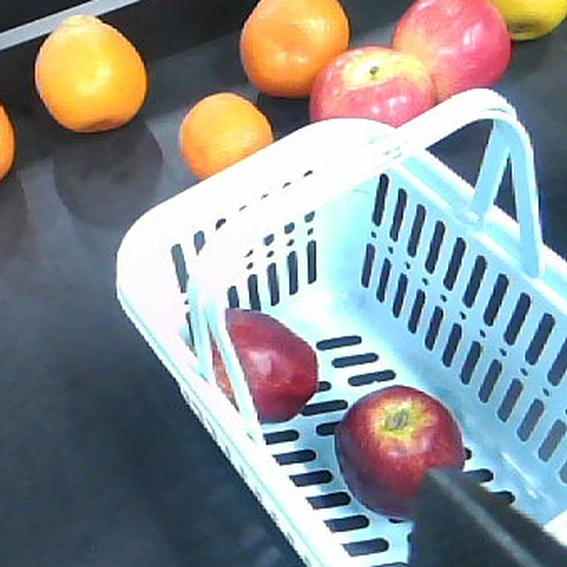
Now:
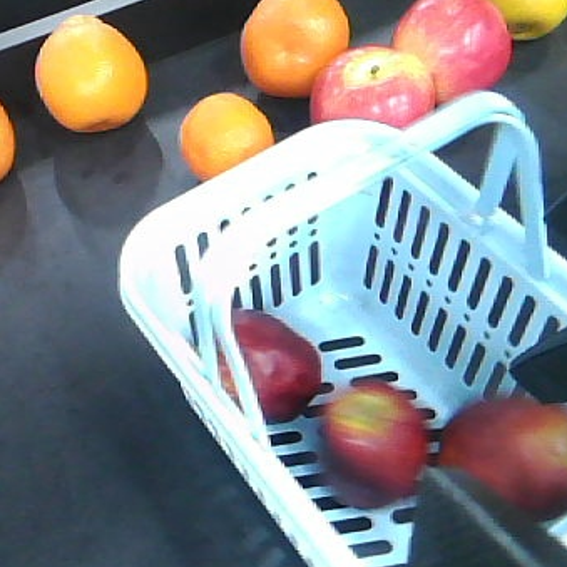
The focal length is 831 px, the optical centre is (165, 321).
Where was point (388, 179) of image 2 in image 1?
[384, 177]
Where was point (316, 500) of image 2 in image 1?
[311, 499]
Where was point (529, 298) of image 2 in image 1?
[524, 295]
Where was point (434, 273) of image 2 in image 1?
[430, 271]
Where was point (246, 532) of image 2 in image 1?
[244, 532]
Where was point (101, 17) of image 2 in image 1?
[100, 17]
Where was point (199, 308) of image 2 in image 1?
[195, 307]
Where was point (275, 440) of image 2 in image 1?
[270, 439]
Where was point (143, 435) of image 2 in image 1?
[142, 435]
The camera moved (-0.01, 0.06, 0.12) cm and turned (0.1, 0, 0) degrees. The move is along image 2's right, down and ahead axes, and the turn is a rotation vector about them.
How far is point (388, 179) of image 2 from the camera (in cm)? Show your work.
Same point in image 1: (384, 177)
Lens distortion: small
Corrected for the turn = (384, 177) rotated by (-0.1, 0, 0) degrees = (384, 178)
Parallax in x = 384 - 388 = -4 px, too small to triangulate
Depth by eye ≈ 51.3 cm
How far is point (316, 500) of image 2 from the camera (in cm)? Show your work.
Same point in image 1: (311, 499)
Lens distortion: small
Corrected for the turn = (311, 499) rotated by (-0.1, 0, 0) degrees = (311, 501)
Parallax in x = 311 - 316 = -5 px, too small to triangulate
Depth by eye ≈ 52.8 cm
